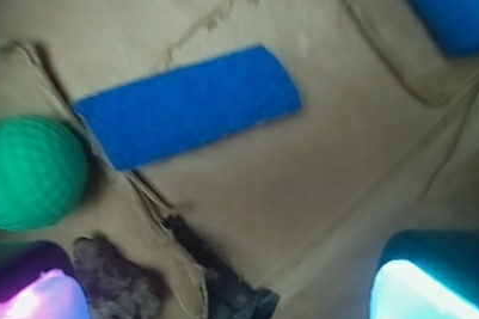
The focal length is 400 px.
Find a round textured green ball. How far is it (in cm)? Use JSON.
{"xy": [23, 171], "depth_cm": 11.8}
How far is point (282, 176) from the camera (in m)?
0.154
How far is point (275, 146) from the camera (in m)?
0.153
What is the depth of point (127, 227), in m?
0.155
